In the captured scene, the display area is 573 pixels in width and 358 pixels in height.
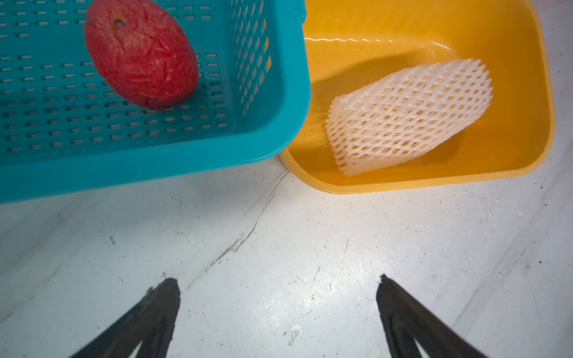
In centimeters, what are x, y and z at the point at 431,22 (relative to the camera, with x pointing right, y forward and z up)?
(15.3, 20.6, 14.8)

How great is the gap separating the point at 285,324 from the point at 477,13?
0.335 metres

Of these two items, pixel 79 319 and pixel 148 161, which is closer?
pixel 148 161

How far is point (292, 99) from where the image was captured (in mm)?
96

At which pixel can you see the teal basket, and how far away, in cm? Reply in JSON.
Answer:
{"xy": [279, 93], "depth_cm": 10.0}

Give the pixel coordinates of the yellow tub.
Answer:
(526, 93)

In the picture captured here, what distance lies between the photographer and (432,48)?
22.8 cm

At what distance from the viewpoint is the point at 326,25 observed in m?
0.195

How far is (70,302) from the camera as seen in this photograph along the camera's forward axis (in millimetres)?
166

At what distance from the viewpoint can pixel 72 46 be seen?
0.579ft

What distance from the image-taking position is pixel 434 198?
8.79 inches

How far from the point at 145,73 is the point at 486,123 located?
31.5 centimetres

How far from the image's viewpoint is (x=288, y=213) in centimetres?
19.8

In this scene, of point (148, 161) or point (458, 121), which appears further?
point (458, 121)

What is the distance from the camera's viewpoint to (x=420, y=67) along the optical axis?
171mm

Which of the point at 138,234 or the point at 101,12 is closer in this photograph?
the point at 101,12

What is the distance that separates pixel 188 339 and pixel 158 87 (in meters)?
0.197

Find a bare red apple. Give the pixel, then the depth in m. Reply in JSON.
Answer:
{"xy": [141, 55], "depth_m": 0.128}

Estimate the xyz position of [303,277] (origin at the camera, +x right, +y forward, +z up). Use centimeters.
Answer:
(2.1, 19.6, -9.2)

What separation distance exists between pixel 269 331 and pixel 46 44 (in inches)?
12.22
